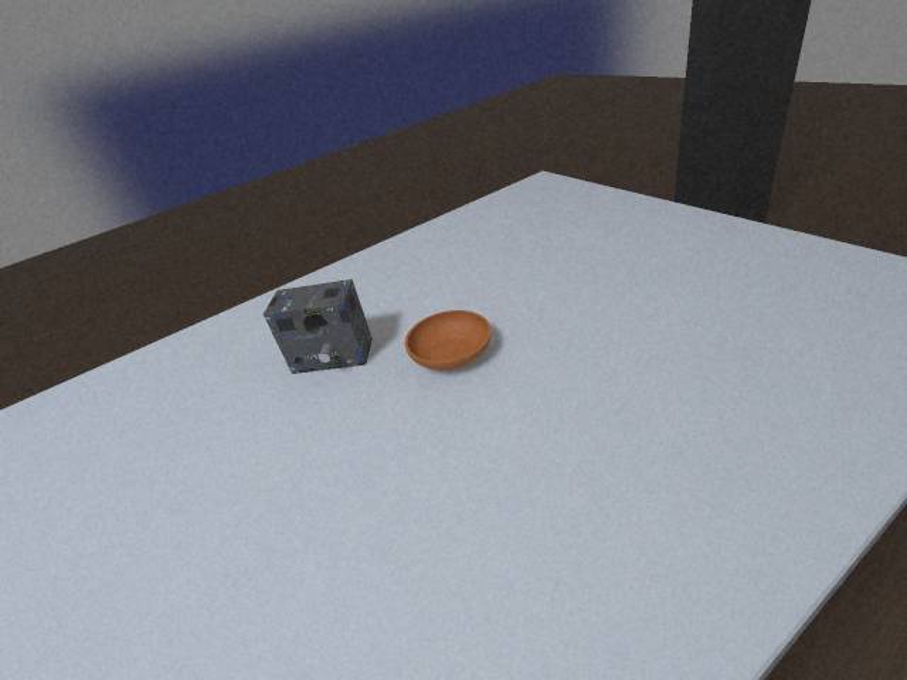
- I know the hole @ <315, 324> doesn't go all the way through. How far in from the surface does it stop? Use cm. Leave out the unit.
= 1.4
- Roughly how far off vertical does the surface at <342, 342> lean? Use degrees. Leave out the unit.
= 0
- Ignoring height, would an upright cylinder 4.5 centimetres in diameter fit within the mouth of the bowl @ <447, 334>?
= Yep.
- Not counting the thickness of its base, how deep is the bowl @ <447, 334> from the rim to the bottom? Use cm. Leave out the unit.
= 2.1
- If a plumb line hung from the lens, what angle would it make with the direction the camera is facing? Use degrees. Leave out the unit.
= 54
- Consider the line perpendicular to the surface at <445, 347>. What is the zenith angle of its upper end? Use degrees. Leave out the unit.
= 1
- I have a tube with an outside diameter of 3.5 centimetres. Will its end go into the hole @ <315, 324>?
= Nope.
